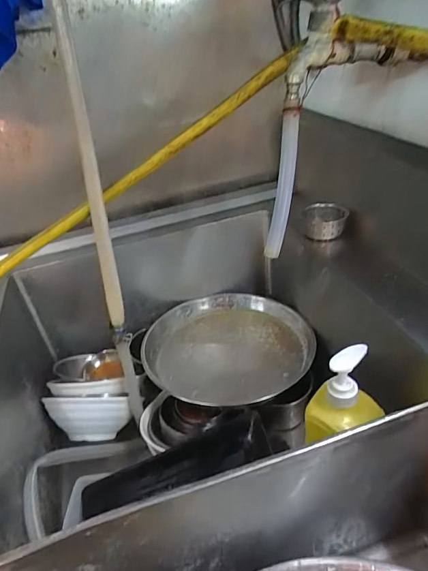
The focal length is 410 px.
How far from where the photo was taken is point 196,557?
42.2cm

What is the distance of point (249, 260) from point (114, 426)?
0.41m

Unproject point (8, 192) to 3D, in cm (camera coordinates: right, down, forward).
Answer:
(-39.1, -17.7, 77.5)

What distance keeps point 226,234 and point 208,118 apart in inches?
11.47

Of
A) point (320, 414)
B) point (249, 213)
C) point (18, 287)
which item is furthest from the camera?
point (249, 213)

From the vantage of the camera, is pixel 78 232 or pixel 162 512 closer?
pixel 162 512

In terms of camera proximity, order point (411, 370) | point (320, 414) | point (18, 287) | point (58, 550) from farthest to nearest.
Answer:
point (18, 287), point (411, 370), point (320, 414), point (58, 550)

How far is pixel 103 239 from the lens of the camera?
56.2cm

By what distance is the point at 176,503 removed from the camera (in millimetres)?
367

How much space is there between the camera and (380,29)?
0.43 meters

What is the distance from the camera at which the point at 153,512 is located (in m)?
0.36

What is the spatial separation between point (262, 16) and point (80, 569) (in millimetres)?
1015

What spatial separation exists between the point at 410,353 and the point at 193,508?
0.41 m

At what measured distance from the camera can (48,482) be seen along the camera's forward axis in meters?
0.65

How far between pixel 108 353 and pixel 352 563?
556 mm

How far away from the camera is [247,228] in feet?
2.62

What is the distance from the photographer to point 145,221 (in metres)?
0.82

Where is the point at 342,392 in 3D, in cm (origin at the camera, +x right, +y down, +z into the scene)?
(14.8, 12.4, 46.9)

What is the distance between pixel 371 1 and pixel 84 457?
828mm

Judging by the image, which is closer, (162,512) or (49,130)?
(162,512)

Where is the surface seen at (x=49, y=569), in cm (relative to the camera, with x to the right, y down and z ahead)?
(-14.5, 25.0, 35.9)

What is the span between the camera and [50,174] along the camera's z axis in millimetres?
780

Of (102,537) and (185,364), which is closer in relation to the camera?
(102,537)
